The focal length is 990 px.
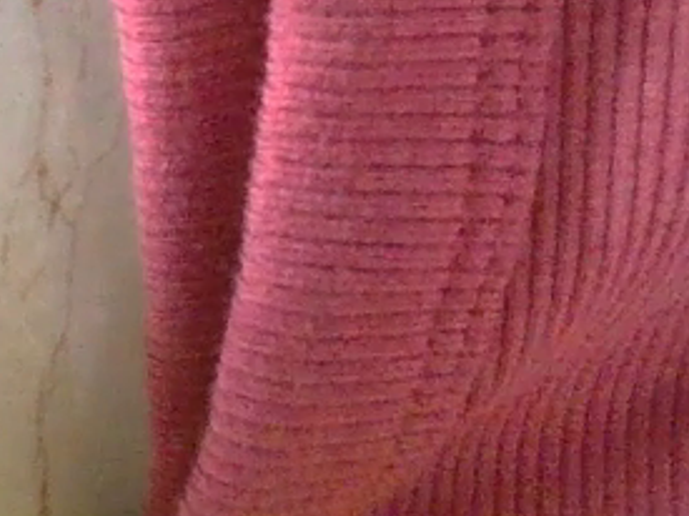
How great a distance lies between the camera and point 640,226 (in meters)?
0.07

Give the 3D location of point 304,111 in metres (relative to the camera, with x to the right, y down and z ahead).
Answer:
(-0.003, -0.009, 0.060)

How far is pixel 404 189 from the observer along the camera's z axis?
0.206 ft

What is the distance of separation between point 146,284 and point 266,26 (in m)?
0.02

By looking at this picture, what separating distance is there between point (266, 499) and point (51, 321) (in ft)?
0.07

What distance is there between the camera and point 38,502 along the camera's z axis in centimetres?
8.2

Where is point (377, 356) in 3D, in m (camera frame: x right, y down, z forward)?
(0.002, 0.007, 0.068)

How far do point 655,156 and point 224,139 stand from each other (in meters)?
0.03

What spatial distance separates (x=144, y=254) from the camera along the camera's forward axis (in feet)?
0.23

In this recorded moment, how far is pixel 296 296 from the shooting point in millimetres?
64

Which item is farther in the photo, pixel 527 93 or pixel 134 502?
pixel 134 502

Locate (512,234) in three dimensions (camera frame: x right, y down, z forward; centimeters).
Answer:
(1.1, -0.2, 6.8)

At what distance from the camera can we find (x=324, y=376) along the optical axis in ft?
0.22

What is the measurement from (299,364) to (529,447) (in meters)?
0.03

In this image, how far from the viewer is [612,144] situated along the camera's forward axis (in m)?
0.07

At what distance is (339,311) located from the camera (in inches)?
2.57

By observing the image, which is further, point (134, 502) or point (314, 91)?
point (134, 502)

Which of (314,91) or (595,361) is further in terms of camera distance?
(595,361)

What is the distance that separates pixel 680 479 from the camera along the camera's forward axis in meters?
0.09

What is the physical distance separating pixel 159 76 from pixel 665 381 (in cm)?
5.0
